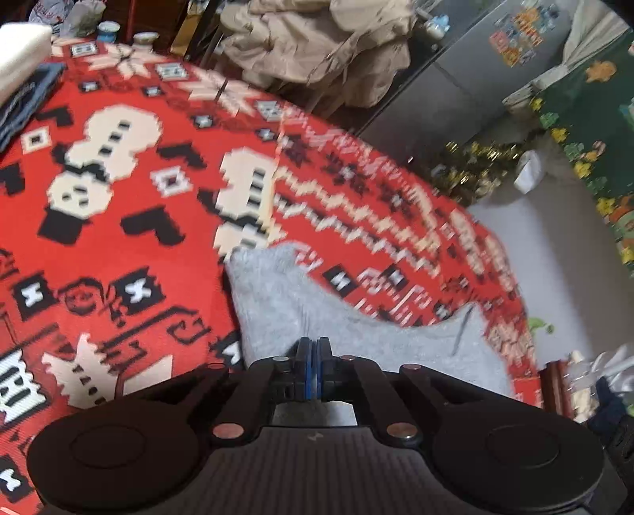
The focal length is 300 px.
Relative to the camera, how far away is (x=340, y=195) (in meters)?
0.299

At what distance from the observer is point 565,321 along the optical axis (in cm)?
84.2

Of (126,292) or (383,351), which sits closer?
(126,292)

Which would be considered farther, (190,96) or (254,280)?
(190,96)

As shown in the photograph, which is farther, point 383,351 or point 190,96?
point 190,96

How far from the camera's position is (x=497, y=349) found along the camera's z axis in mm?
361

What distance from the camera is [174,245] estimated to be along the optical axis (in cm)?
17.4

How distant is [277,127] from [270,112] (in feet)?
0.094

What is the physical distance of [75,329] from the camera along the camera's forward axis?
4.60 inches

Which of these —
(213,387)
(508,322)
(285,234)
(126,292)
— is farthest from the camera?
(508,322)

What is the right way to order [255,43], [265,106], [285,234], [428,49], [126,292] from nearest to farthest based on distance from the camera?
[126,292], [285,234], [265,106], [255,43], [428,49]

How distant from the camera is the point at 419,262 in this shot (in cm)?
32.8

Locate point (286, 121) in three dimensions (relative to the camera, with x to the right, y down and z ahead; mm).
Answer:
(-35, -182, 311)

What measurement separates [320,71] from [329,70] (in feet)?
0.084

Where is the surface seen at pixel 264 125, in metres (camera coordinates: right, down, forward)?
(-0.056, -0.162, 0.284)

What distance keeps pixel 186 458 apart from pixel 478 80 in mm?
1617

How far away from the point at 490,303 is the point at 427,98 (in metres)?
1.235

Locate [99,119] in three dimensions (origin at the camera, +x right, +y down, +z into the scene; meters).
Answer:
(-0.181, -0.131, 0.170)

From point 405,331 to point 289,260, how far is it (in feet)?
0.394

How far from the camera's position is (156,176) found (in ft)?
0.609

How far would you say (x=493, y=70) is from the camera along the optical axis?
37.86 inches

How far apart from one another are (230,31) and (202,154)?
63.7 centimetres

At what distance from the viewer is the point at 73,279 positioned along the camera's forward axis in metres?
0.125
